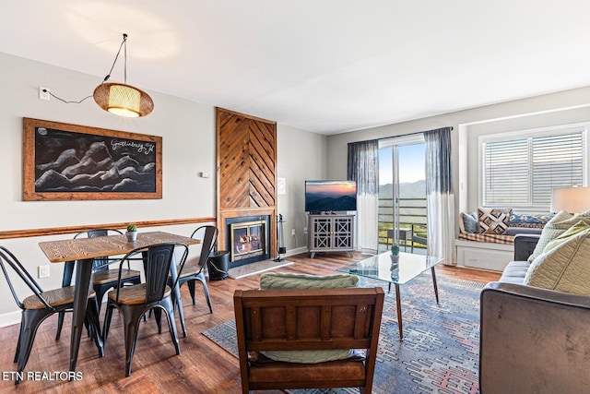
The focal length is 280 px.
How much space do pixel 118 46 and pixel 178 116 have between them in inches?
54.4

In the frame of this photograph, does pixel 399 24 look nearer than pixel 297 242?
Yes

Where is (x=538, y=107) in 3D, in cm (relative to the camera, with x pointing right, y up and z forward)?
(339, 124, 393)

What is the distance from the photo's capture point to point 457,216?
4.73 meters

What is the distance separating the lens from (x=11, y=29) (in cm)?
232

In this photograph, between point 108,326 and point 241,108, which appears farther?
point 241,108

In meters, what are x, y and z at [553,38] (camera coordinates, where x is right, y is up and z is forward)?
(2.29, 1.40, 2.49)

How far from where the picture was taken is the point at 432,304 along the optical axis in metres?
3.02

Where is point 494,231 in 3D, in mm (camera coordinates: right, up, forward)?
(3229, -552, 4562)

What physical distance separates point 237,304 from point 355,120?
4623 mm

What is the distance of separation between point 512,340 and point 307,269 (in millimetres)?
3332

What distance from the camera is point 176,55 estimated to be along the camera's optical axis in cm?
276

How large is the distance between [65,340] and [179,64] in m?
2.75

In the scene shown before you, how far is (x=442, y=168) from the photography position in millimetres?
4820

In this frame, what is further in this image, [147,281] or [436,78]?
[436,78]

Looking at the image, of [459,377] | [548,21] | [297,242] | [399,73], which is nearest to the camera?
[459,377]

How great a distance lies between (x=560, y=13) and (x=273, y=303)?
2.97 meters

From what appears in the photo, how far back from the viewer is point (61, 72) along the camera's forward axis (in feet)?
9.80

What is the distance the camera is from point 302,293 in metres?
1.28

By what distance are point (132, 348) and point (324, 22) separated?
2.80 m

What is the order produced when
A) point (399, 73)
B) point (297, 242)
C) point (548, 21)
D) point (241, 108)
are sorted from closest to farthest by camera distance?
point (548, 21) → point (399, 73) → point (241, 108) → point (297, 242)

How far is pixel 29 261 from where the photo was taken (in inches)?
111

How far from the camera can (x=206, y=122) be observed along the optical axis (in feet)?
14.0
